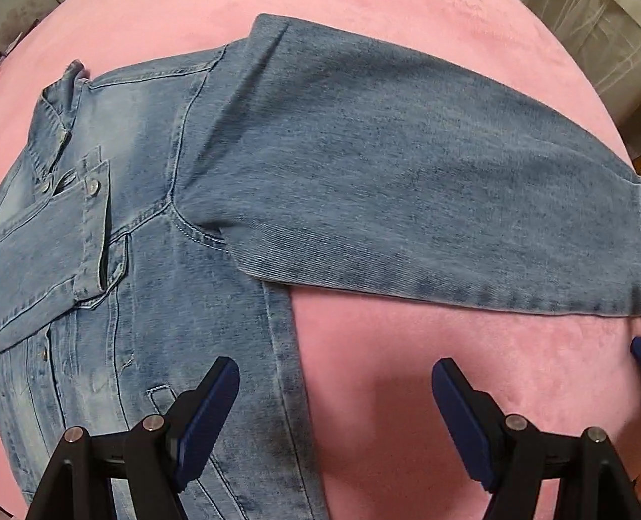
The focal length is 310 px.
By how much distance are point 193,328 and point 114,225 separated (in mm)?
143

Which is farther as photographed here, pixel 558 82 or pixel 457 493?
pixel 558 82

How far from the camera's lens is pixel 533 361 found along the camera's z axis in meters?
0.182

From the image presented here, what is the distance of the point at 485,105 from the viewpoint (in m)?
0.224

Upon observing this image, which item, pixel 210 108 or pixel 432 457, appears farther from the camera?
pixel 210 108

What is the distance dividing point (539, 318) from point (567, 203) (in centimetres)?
10.7

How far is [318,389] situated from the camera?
200mm

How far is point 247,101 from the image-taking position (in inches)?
9.01

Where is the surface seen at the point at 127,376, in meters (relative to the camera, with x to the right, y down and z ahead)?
(-0.174, 0.099, 0.218)

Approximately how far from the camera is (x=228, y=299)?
0.730 feet

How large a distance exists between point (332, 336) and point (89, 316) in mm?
244

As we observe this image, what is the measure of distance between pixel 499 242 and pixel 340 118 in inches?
6.11

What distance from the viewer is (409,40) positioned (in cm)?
25.3

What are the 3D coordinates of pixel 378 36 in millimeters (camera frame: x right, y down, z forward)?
(56, -240, 257)

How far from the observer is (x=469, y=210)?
20.9 centimetres

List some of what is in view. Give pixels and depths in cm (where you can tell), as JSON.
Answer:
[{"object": "denim jacket", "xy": [155, 270], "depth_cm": 23.8}, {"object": "pink bed cover", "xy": [411, 351], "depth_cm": 19.7}, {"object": "collar", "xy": [58, 125]}]

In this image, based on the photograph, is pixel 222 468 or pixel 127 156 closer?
pixel 222 468

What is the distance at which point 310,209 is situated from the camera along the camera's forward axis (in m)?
0.205
